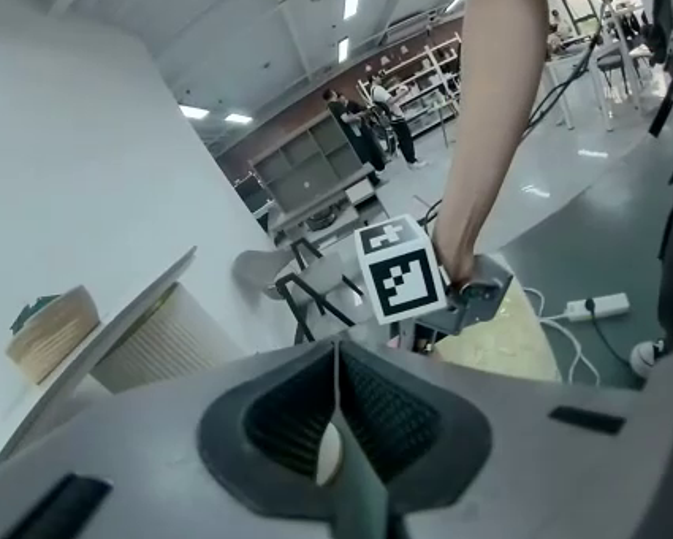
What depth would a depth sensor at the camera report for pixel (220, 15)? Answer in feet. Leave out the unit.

4.7

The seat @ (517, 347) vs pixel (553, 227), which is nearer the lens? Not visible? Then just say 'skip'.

seat @ (517, 347)

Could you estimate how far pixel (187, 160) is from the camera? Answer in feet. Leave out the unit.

4.6

